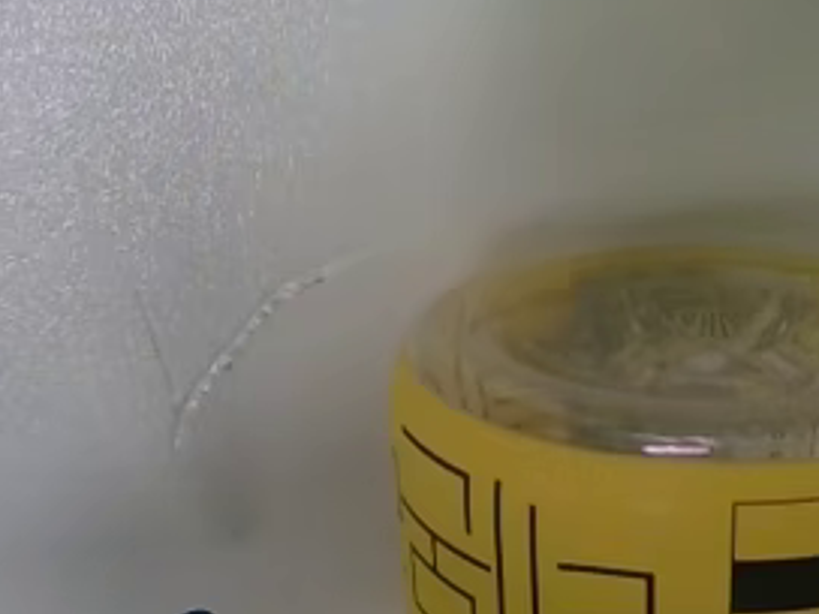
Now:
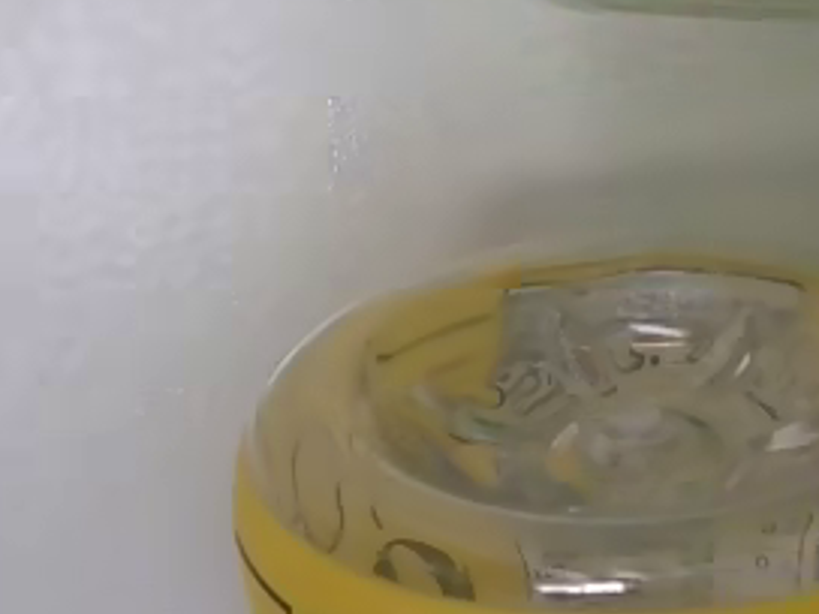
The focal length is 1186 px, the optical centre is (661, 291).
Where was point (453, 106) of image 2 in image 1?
[350, 23]
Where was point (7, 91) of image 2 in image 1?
out of view
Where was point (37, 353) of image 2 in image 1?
out of view
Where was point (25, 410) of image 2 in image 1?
out of view
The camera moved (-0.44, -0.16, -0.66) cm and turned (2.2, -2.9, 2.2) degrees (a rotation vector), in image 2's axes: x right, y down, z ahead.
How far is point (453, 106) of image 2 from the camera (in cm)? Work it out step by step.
Same point in image 1: (350, 23)
Lens distortion: small
Without the rotation = (350, 23) rotated by (-2.2, 2.9, -2.2) degrees = (407, 84)
Shift in x = 407 − 453 = -46 px
Pixels from centre = 407 − 661 = -254 px
Depth = (focal length × move right − pixels from centre × move ahead) ÷ shift = (1186 × (-0.44) − (-254) × (-0.66)) ÷ (-46) = (-521.84 − 167.64) ÷ (-46) = -689.48 ÷ (-46) = 15.0 cm
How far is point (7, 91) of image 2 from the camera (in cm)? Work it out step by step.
Same point in image 1: out of view, so can't triangulate
Depth ≈ 13.1 cm
